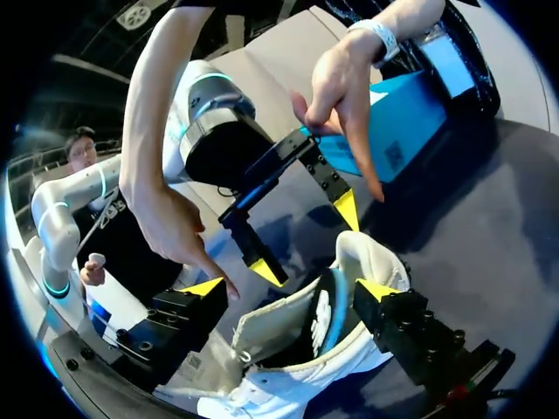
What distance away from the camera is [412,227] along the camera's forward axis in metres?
0.212

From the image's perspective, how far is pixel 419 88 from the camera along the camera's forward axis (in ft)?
0.830

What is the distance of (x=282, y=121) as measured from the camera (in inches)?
61.96

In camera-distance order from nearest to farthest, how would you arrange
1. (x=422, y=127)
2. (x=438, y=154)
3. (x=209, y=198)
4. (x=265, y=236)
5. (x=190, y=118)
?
(x=190, y=118) → (x=438, y=154) → (x=422, y=127) → (x=265, y=236) → (x=209, y=198)

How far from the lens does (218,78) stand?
18.9cm

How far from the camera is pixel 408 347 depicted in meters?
0.044

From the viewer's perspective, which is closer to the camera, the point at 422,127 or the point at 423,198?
the point at 423,198

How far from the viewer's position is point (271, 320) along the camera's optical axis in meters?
0.130

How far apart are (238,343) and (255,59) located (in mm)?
2063

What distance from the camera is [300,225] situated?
1.325 ft

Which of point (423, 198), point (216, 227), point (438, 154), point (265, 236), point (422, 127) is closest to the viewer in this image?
point (423, 198)

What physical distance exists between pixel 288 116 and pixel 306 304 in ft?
5.801

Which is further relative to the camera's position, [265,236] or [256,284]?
[265,236]

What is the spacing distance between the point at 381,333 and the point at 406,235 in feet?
0.616

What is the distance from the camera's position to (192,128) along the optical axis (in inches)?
4.56

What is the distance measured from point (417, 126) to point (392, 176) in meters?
0.133

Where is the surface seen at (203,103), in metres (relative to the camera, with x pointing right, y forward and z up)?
(-0.102, 0.169, 0.130)

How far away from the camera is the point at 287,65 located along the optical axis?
4.444 ft

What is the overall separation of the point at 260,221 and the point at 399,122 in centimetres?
47.1

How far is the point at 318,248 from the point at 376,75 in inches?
74.94

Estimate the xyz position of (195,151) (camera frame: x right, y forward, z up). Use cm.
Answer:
(-7.1, 11.7, 4.7)

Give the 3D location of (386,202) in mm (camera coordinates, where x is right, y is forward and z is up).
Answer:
(160, 281, 21)

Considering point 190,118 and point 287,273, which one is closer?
point 190,118
